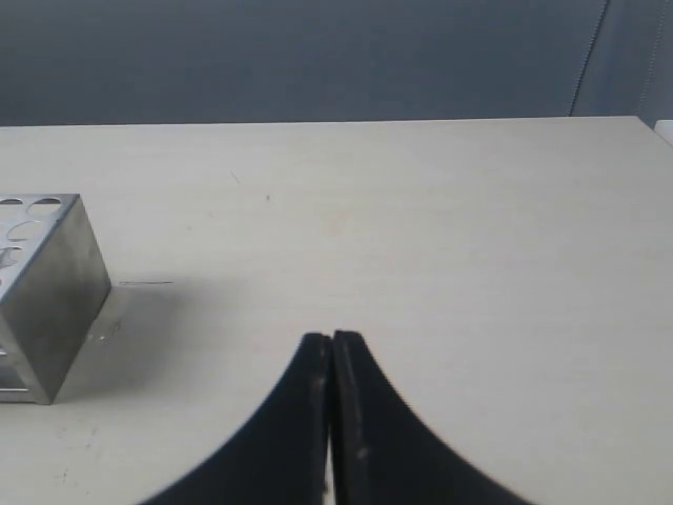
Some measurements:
Prompt: The rack near x=47, y=288 is how far from the point at x=94, y=392?
[1] 45 millimeters
[2] 71 millimeters
Response: [2] 71 millimeters

Prompt: Camera distance of the point at x=201, y=180?
[1] 537 millimeters
[2] 1131 millimeters
[3] 255 millimeters
[4] 121 millimeters
Response: [1] 537 millimeters

Prompt: Nearer to camera: the rack near x=47, y=288, or the point at x=594, y=61?
[1] the point at x=594, y=61
[2] the rack near x=47, y=288
Response: [2] the rack near x=47, y=288

Prompt: How far away does the point at x=94, y=392 sit from the point where this was shot?
[1] 90 millimeters
[2] 171 millimeters
[3] 327 millimeters
Response: [3] 327 millimeters

Prompt: Which lies at the greater depth: the point at x=627, y=48 or the point at x=645, y=433?
[1] the point at x=627, y=48
[2] the point at x=645, y=433
Response: [1] the point at x=627, y=48

Prompt: How much depth separates the point at x=55, y=460 from the point at x=411, y=21?
[1] 983 millimeters
[2] 508 millimeters
[3] 263 millimeters
Response: [2] 508 millimeters

